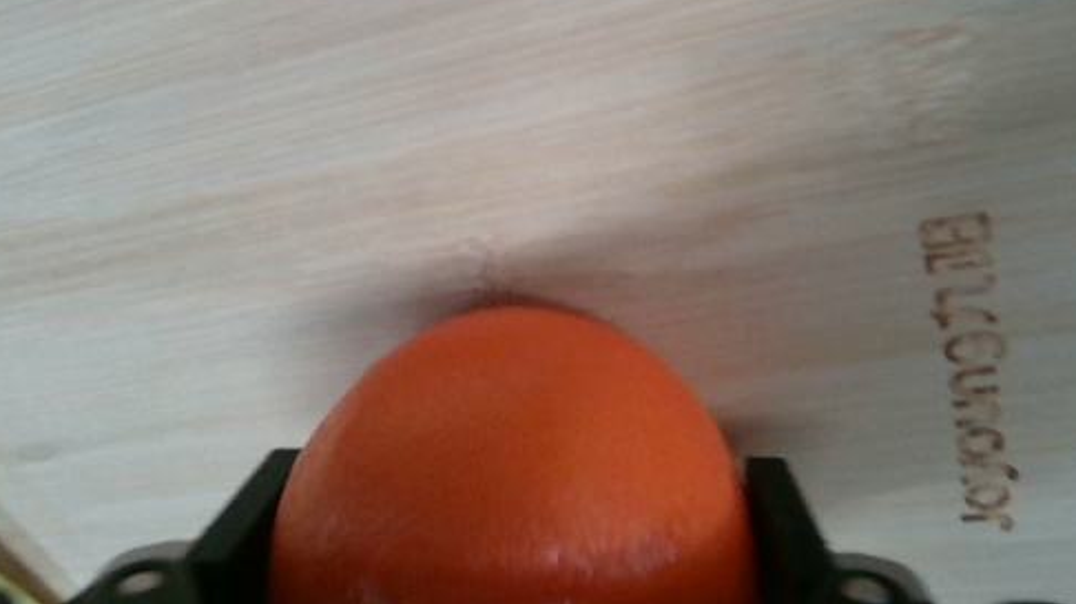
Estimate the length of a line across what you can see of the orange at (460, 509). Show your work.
Actual size ≈ 6.7 cm
Opposite edges: (280, 509), (745, 509)
Size in pixels = 745 - 280 = 465 px
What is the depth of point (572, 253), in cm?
14.4
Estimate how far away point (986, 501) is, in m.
0.158
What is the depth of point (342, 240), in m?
0.150
